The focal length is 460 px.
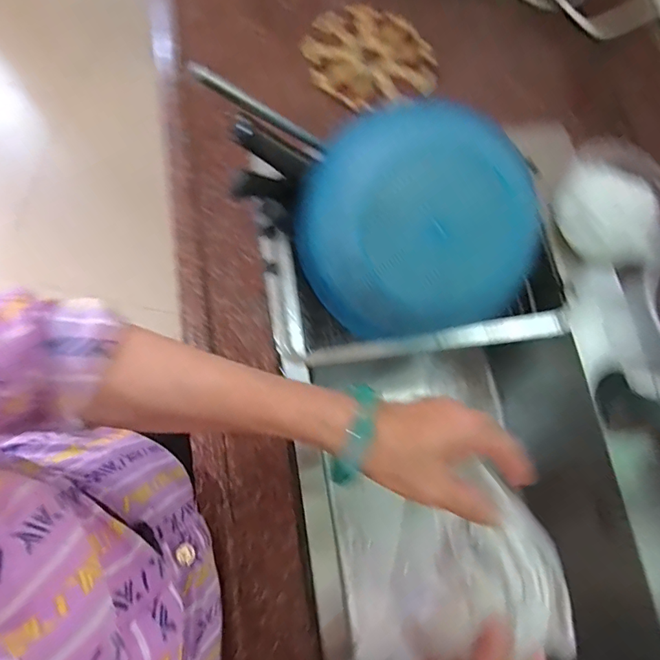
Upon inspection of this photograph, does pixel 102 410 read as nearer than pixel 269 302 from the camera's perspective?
Yes

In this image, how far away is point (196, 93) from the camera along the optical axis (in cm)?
54.9

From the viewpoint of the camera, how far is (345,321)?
19.06 inches

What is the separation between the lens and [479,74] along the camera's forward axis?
650 millimetres

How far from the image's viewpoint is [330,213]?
44.7 cm

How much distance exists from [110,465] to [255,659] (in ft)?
0.726

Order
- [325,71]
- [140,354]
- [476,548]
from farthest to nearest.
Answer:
1. [325,71]
2. [476,548]
3. [140,354]

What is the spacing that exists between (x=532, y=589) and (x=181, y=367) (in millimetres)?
308

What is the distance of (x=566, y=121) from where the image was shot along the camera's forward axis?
592 millimetres

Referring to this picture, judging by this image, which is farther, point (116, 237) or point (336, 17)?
point (116, 237)

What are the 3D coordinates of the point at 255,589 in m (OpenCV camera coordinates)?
(-0.069, 0.241, 0.423)

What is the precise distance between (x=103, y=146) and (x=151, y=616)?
86.82 inches

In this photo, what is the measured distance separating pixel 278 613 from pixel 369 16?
698 mm

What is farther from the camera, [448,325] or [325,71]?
[325,71]

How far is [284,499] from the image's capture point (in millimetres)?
445

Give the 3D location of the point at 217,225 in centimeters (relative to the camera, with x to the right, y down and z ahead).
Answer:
(-12.5, -11.6, 50.5)

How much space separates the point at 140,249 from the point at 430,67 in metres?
2.148

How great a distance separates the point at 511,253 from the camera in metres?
0.453

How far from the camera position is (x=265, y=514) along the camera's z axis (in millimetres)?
440

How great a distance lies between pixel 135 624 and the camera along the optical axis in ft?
0.785

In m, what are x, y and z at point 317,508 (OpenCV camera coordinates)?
(-0.016, 0.231, 0.588)

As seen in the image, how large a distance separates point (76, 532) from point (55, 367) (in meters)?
0.083

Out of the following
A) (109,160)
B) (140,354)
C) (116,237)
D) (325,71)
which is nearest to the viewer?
(140,354)
